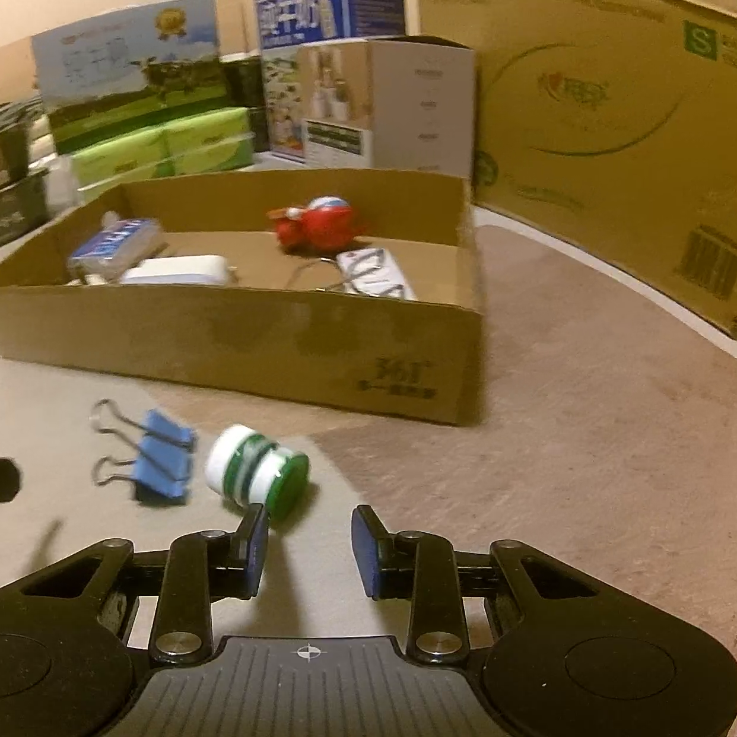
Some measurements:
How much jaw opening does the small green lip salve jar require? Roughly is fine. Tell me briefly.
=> The small green lip salve jar: about 29 mm.
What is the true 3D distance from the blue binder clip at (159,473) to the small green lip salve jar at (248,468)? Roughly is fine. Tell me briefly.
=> Roughly 48 mm in a straight line.
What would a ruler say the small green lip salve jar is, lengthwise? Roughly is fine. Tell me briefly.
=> 41 mm.
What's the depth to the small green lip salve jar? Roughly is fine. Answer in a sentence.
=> It's roughly 167 mm from the lens.
